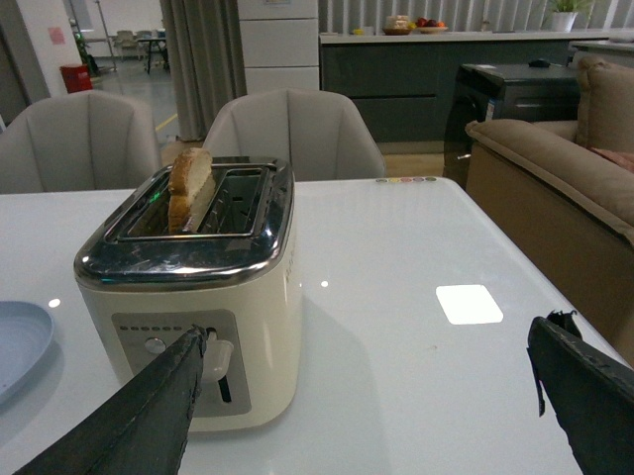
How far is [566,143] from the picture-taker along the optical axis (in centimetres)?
132.8

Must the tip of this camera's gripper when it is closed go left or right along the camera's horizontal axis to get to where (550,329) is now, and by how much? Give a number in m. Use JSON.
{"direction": "right", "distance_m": 0.046}

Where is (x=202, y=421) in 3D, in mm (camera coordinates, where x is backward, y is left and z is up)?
(-319, 94, -146)

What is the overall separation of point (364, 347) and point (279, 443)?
0.480 ft

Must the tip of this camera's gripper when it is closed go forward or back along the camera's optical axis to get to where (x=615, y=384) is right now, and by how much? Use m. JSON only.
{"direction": "back", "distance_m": 0.027}

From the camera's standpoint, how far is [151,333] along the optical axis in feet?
0.887

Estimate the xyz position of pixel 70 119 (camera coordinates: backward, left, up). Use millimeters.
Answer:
(-1030, 653, 325)

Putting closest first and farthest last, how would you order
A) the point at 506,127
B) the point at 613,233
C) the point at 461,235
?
the point at 461,235 → the point at 613,233 → the point at 506,127

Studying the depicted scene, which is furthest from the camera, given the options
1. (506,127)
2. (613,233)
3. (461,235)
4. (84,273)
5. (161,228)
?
(506,127)

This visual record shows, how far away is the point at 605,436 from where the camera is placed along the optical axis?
0.076 m

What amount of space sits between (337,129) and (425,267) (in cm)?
57.2

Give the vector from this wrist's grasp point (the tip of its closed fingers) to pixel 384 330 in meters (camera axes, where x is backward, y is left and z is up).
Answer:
(-0.380, -0.073, -0.085)

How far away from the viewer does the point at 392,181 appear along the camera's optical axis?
2.877 feet

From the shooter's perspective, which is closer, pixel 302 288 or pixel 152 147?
pixel 302 288

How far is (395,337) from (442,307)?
8.8cm

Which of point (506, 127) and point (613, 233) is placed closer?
point (613, 233)

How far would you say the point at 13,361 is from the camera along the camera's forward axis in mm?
443

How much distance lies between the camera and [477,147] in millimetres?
1760

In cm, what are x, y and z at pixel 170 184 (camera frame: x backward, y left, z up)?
(-33.5, 12.5, 4.9)

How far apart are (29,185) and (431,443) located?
1.163 metres

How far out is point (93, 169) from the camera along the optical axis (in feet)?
3.498

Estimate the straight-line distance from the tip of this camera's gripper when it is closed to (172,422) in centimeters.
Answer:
4.5

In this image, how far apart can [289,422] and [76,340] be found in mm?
283

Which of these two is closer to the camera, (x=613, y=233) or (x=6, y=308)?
(x=6, y=308)

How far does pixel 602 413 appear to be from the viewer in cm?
7.6

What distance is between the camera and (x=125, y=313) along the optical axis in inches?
10.30

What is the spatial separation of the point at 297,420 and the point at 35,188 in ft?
3.480
